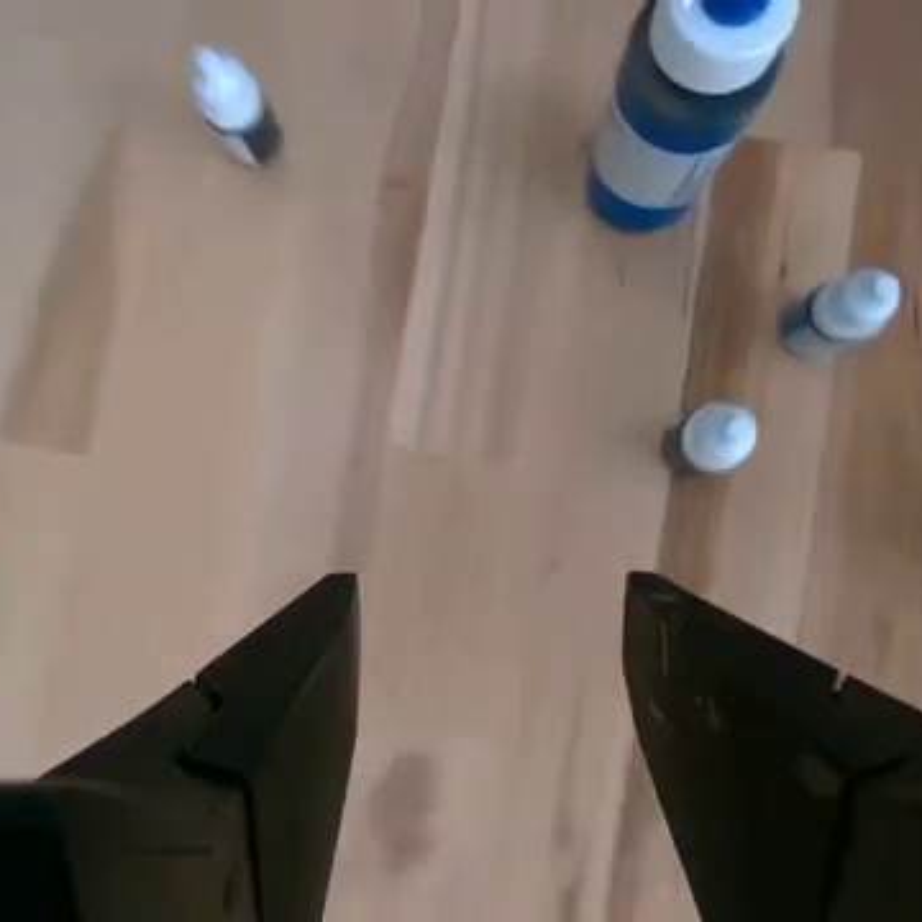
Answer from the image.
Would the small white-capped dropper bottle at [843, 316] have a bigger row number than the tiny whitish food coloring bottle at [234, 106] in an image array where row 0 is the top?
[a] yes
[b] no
[a]
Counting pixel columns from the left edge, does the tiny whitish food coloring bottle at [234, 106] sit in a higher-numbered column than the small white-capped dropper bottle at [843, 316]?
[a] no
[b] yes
[a]
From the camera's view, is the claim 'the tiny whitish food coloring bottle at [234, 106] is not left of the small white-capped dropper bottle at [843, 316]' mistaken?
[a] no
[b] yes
[b]
